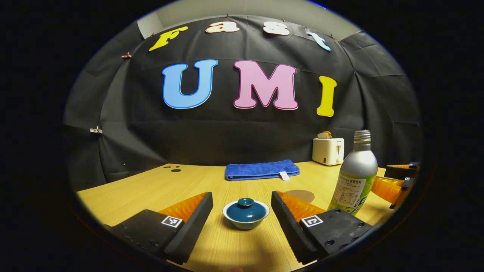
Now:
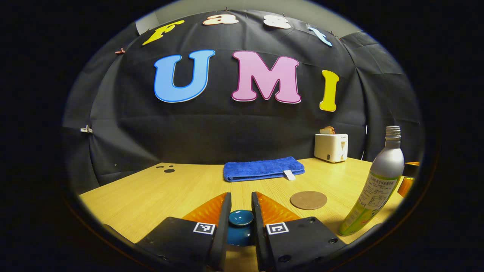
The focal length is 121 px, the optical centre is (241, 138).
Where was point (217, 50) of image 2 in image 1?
[220, 60]
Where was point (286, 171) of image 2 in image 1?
[281, 172]
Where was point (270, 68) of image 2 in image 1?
[268, 77]
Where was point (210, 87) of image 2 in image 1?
[214, 95]
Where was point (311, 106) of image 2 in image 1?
[308, 112]
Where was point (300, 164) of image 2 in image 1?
[296, 167]
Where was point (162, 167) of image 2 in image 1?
[169, 167]
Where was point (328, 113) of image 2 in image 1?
[326, 118]
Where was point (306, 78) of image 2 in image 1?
[304, 85]
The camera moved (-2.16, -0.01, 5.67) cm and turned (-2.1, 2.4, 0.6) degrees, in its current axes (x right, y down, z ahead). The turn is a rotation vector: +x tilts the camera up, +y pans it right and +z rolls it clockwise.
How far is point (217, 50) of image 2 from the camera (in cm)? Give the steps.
In image 1: (220, 60)
Lens distortion: too large to triangulate
Depth ≈ 44.9 cm
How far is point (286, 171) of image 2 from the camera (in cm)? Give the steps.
In image 1: (281, 172)
Lens distortion: too large to triangulate
Depth ≈ 43.9 cm
